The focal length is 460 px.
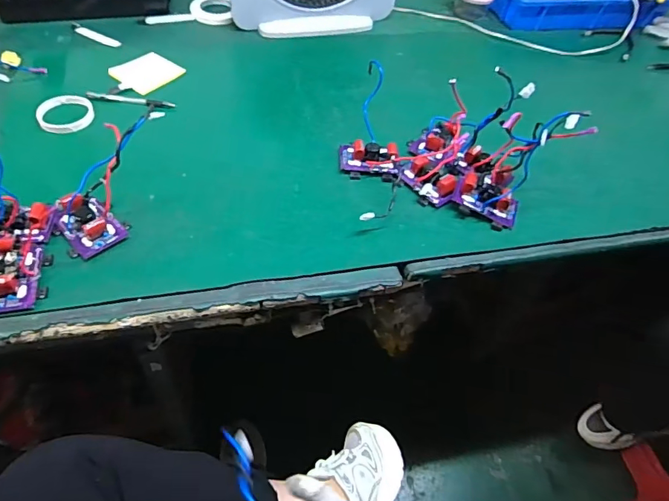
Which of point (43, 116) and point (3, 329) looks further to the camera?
point (43, 116)

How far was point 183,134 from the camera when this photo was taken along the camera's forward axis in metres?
0.75

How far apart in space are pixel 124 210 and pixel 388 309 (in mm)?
868

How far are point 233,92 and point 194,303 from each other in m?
0.46

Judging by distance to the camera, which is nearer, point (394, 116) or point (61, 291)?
point (61, 291)

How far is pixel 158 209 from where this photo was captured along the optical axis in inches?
25.59

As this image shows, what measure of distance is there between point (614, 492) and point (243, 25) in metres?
1.43

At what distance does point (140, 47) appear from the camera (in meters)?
0.94

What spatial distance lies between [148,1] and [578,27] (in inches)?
40.65

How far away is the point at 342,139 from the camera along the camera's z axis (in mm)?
789

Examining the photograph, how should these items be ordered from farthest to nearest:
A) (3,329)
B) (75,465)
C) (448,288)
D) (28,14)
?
(448,288) → (28,14) → (3,329) → (75,465)

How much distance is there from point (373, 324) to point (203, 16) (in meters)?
0.90

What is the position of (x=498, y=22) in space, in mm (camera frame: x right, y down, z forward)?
(409, -573, 1188)

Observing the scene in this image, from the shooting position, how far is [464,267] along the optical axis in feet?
2.17

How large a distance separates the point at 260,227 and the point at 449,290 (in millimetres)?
818

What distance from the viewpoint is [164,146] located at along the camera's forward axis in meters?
0.72

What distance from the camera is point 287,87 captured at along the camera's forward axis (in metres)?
0.88

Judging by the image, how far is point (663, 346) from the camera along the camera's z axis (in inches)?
39.83

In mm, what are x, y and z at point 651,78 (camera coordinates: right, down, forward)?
(808, -440, 1242)

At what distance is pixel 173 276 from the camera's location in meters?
0.58

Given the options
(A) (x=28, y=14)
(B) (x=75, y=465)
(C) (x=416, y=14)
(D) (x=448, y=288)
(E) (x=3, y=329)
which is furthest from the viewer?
(D) (x=448, y=288)

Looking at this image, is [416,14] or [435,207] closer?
[435,207]

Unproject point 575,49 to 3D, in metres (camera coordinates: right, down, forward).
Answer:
(0.593, -0.499, 1.186)
